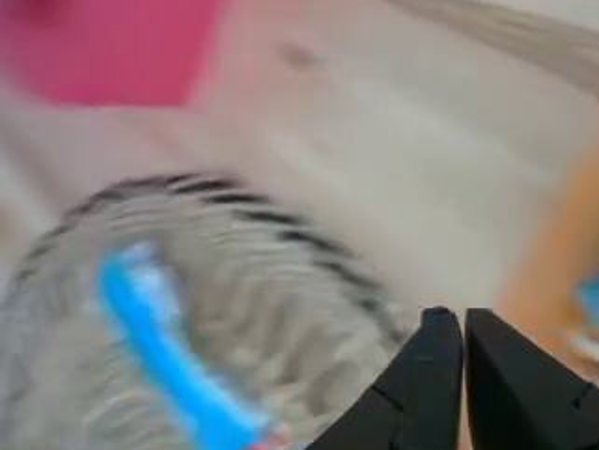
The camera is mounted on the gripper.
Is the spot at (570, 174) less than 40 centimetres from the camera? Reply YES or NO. YES
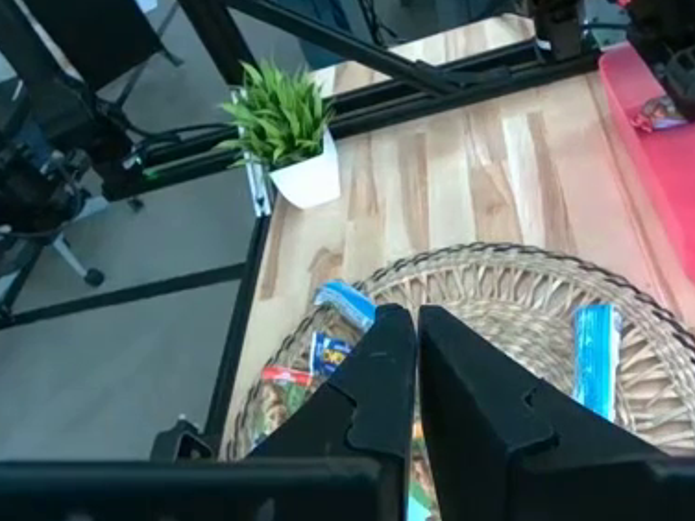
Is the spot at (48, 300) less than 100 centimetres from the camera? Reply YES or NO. NO
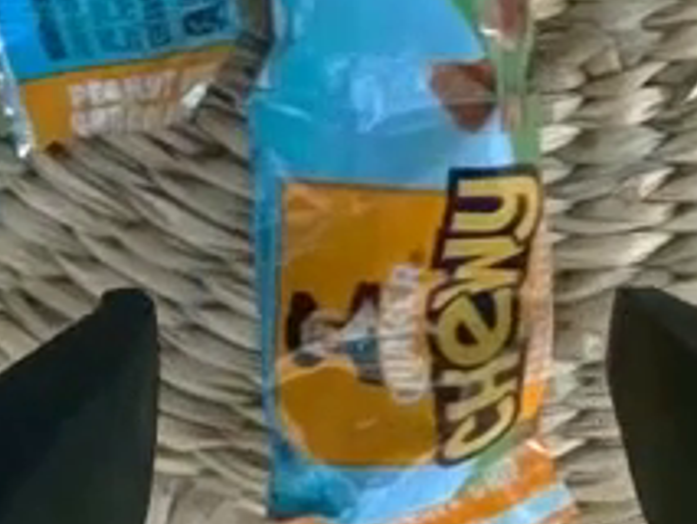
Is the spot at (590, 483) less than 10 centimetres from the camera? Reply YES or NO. NO
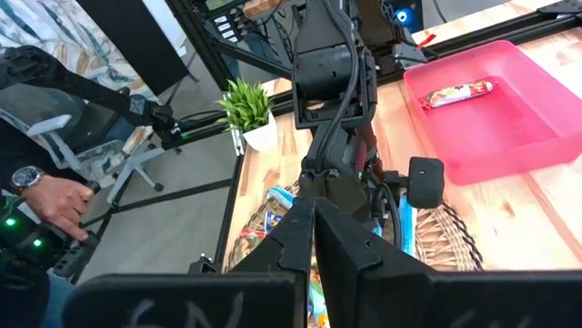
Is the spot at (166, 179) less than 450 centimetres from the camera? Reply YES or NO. YES
